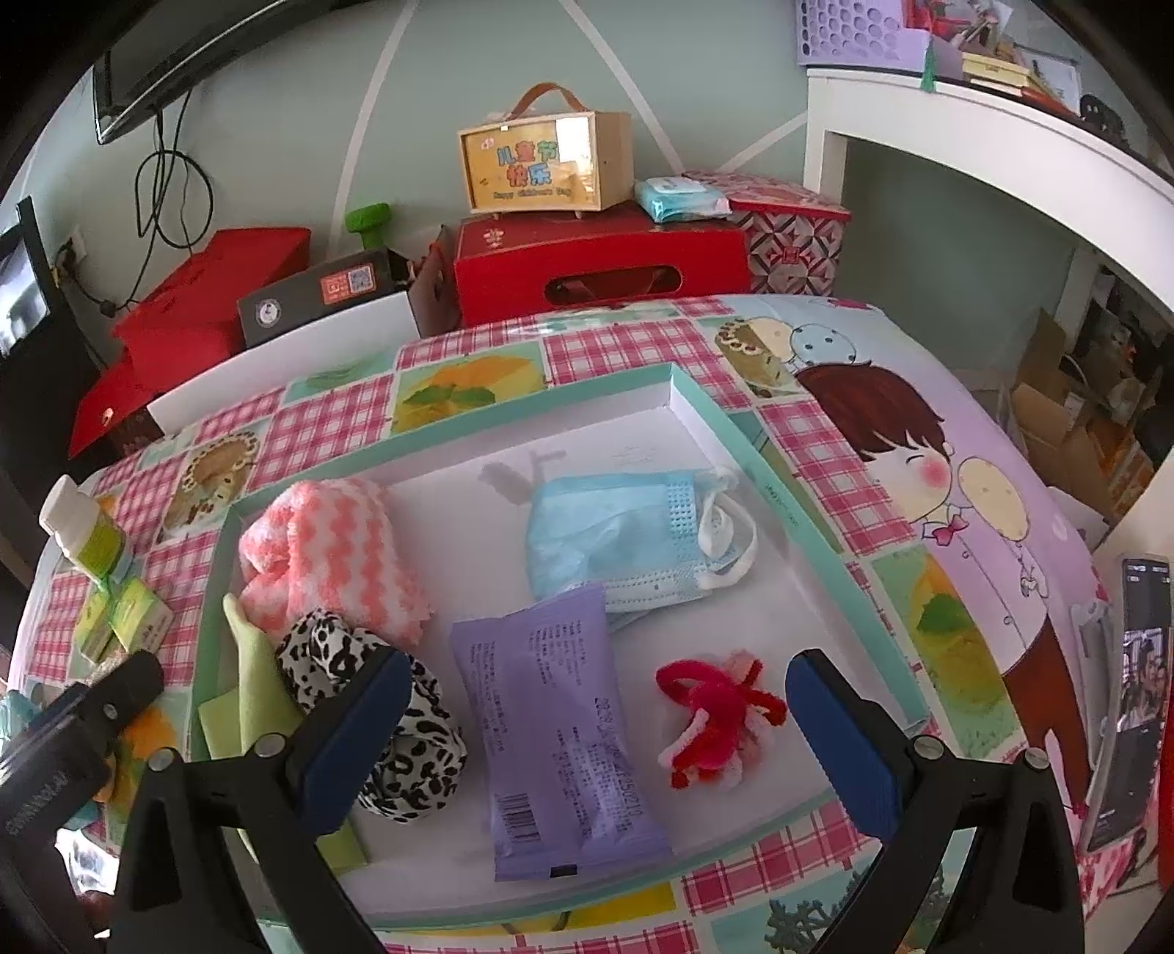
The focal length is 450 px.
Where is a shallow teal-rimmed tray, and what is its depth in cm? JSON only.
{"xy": [475, 561], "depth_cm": 21.0}
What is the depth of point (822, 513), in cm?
21.5
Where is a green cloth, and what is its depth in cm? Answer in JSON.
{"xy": [250, 676], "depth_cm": 12.5}
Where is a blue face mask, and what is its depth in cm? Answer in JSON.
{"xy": [624, 544], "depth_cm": 18.0}
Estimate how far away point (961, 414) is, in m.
0.248
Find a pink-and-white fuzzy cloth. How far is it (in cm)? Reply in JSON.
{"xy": [331, 558], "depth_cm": 15.1}
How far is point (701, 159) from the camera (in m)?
0.537
